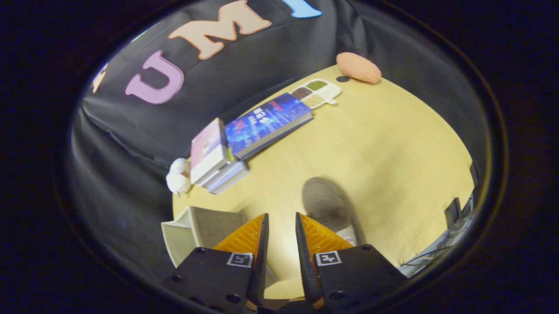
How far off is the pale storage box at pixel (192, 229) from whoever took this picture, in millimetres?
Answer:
185 millimetres
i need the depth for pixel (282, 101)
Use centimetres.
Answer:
44.6 centimetres
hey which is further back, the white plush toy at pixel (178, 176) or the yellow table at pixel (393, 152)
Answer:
the white plush toy
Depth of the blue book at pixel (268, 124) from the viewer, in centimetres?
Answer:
39.5 centimetres
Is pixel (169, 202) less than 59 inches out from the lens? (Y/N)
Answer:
Y
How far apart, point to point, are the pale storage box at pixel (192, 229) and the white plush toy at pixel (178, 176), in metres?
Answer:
0.396 metres
